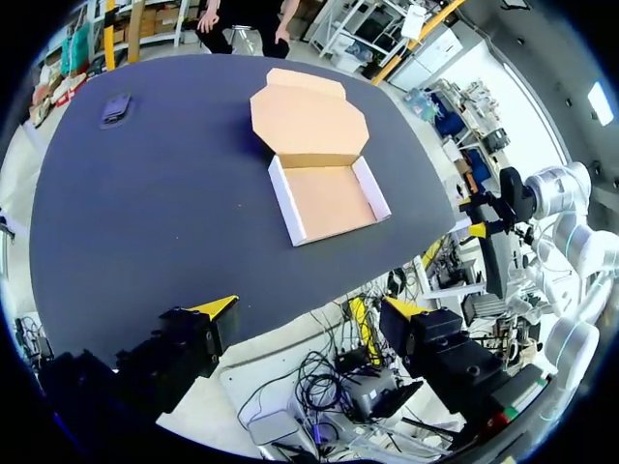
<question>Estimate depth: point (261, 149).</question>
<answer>Looking through the camera, point (261, 149) is about 341 millimetres away.</answer>
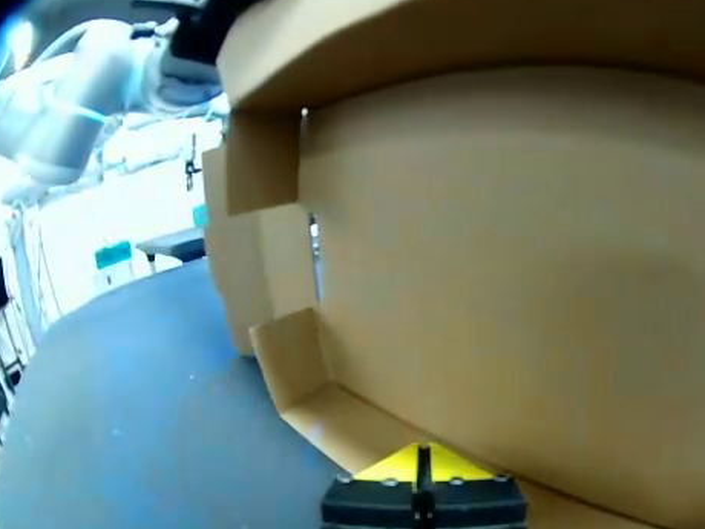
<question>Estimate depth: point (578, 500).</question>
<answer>Looking through the camera, point (578, 500) is about 67 millimetres away.</answer>
